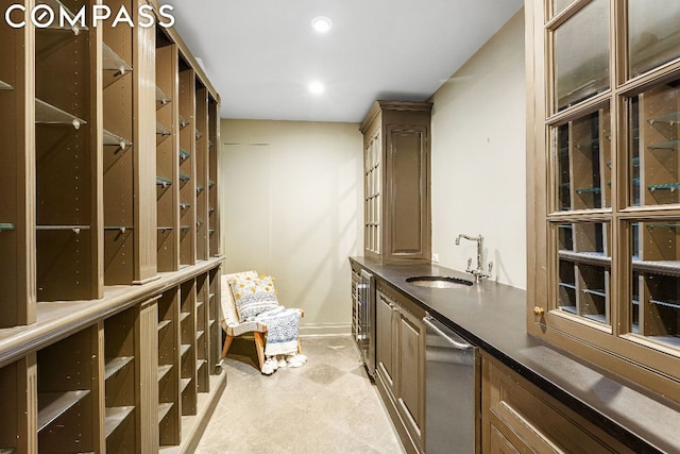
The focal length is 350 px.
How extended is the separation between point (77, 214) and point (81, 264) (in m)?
0.17

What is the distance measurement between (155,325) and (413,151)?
2776 mm

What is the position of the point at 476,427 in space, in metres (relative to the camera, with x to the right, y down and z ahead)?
(0.50, 0.74, 1.27)

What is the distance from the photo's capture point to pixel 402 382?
2.14m

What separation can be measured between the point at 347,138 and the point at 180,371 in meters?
3.24

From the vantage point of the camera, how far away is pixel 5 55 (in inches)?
33.8

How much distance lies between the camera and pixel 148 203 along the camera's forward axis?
1562 mm

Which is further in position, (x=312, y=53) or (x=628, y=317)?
(x=312, y=53)

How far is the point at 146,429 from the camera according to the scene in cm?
153

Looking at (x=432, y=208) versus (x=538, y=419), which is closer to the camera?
(x=538, y=419)

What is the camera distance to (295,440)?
7.37 ft

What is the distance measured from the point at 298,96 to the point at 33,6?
2.71 meters

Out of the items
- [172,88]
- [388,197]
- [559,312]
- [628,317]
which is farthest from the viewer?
[388,197]

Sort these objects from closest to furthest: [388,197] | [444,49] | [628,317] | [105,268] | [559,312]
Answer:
1. [628,317]
2. [559,312]
3. [105,268]
4. [444,49]
5. [388,197]

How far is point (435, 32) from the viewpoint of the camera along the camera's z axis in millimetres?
2287

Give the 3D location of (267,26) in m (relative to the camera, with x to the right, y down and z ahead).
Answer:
(-0.46, -1.28, 2.21)

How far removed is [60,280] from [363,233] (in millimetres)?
3433

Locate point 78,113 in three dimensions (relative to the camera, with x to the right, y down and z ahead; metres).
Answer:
(-0.91, -0.40, 1.21)

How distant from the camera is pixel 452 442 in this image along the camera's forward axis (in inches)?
57.6

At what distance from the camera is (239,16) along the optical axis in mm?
2096

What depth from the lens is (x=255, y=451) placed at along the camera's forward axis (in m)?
2.15

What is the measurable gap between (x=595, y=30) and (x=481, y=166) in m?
1.58
